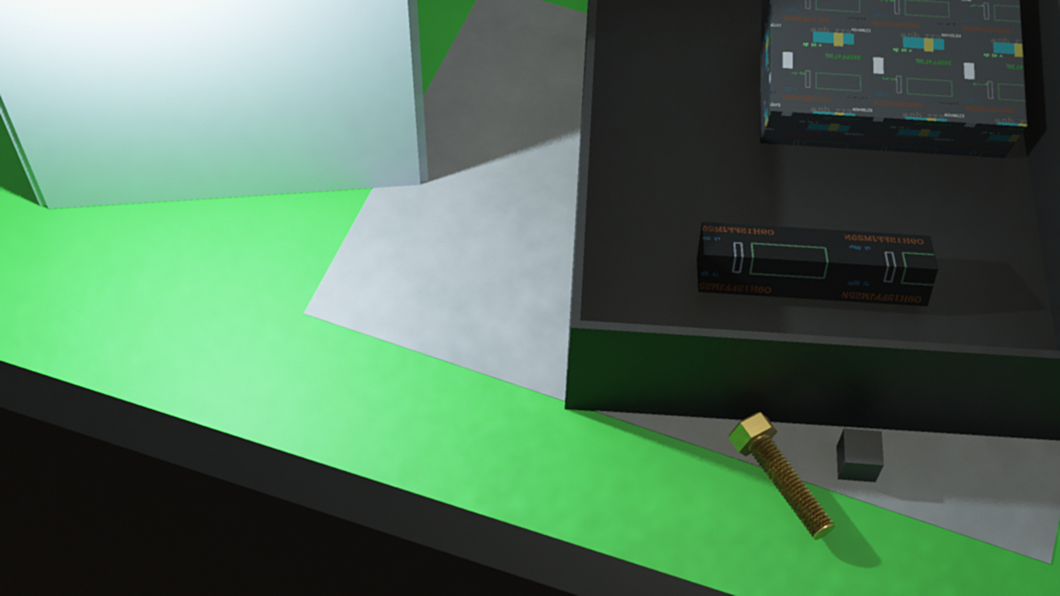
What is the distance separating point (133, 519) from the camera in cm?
66.9

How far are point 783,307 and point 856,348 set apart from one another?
0.519 feet

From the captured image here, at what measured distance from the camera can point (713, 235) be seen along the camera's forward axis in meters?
1.194

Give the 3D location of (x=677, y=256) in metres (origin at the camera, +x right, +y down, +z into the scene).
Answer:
(0.123, -0.035, 1.234)

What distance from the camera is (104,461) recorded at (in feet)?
2.041

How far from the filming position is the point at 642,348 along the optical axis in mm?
1072

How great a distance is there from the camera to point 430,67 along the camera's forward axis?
1.349 metres

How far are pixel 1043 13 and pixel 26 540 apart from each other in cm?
95.3

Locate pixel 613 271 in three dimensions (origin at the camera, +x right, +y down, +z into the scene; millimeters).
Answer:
(69, -22, 1224)

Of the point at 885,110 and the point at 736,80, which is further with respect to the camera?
the point at 736,80

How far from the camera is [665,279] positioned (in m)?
1.221

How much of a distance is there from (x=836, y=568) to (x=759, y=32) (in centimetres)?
53.2

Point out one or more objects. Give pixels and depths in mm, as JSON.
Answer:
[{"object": "box", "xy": [816, 264], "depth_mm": 1175}, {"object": "bolt", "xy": [780, 472], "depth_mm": 1103}]

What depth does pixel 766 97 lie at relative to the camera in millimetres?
1277

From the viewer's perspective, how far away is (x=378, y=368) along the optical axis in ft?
3.845

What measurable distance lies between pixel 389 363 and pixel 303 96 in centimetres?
22.2

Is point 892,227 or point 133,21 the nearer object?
point 133,21

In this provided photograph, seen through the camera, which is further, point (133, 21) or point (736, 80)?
point (736, 80)
